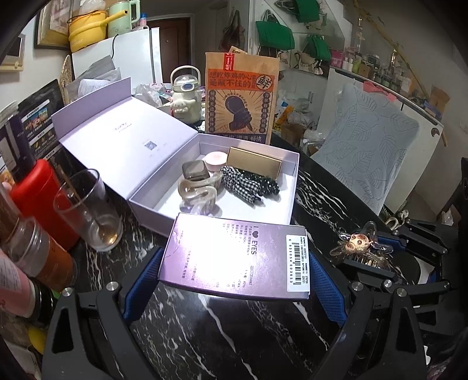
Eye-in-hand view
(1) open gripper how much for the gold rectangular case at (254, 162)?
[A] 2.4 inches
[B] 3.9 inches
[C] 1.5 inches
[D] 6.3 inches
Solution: [C] 1.5 inches
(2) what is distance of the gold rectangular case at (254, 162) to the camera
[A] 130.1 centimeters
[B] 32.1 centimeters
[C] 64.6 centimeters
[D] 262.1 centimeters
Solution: [B] 32.1 centimeters
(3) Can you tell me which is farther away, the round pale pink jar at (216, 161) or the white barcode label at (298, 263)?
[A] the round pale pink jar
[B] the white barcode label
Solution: [A] the round pale pink jar
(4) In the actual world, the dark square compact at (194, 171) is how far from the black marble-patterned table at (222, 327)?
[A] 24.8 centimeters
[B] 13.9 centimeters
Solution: [A] 24.8 centimeters
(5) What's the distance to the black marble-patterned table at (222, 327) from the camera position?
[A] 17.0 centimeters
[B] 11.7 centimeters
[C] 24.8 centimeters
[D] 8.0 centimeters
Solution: [A] 17.0 centimeters
